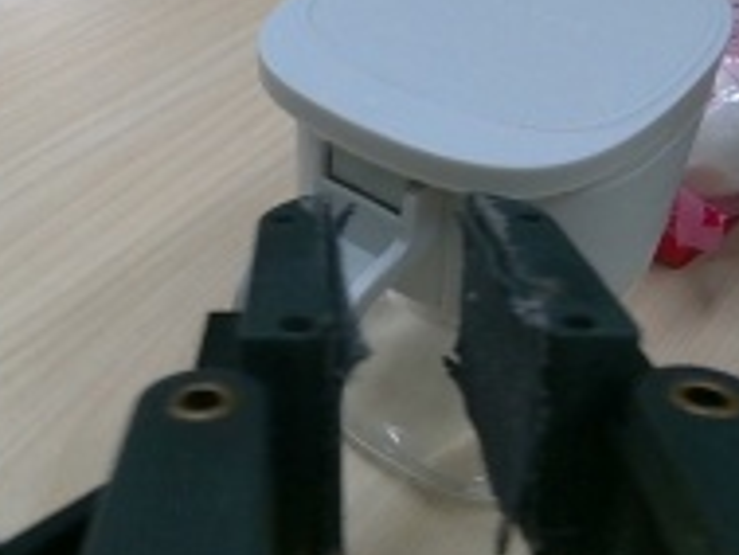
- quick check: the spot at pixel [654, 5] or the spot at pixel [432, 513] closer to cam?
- The spot at pixel [654, 5]
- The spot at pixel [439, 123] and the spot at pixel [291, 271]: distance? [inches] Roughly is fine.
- 2 inches
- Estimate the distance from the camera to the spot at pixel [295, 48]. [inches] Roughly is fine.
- 6 inches
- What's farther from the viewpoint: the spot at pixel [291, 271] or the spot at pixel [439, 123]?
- The spot at pixel [439, 123]
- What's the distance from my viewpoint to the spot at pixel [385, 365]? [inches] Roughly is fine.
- 9 inches
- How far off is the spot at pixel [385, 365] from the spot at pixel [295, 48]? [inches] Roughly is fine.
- 5 inches
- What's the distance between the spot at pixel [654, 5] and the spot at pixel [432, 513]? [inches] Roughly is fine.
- 5 inches
